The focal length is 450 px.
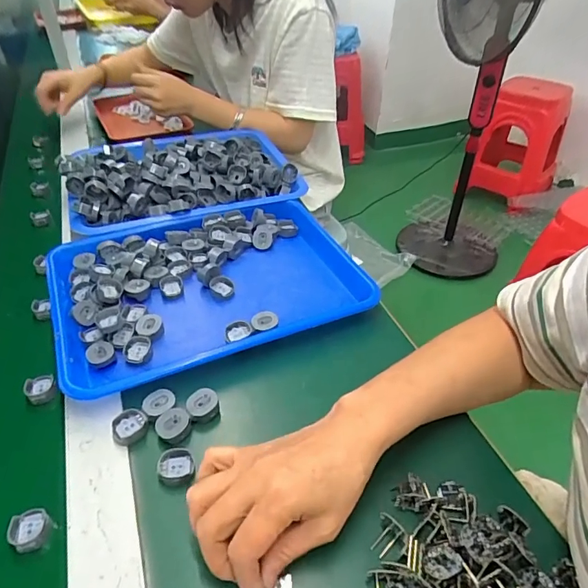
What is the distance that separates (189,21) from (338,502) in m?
0.879

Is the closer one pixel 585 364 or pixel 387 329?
pixel 585 364

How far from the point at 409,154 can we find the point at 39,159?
2.097m

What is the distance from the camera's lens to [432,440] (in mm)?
394

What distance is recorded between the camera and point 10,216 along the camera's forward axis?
2.055 feet

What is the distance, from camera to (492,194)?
2034mm

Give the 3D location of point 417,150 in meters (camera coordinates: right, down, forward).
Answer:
(0.690, -0.798, 2.518)

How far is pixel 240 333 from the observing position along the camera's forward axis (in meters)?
0.469

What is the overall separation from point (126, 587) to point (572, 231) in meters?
1.288

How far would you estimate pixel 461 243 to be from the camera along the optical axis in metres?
1.763

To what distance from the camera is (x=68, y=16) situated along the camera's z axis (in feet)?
5.088

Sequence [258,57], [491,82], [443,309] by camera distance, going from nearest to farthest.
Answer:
[258,57] < [491,82] < [443,309]

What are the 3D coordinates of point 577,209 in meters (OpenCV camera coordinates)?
(0.759, -0.226, 1.208)

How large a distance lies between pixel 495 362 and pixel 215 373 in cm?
24.7

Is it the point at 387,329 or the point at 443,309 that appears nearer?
the point at 387,329

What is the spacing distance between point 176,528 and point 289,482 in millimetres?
109

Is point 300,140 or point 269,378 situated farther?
point 300,140

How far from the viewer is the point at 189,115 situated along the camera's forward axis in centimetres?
81.8

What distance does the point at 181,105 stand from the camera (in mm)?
770

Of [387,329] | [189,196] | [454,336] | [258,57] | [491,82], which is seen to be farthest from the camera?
[491,82]

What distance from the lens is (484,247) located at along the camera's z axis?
1.759 meters

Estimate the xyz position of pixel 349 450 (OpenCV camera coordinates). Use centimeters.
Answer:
(3.8, 10.8, 31.4)

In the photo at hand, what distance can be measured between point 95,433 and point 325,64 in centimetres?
69.6
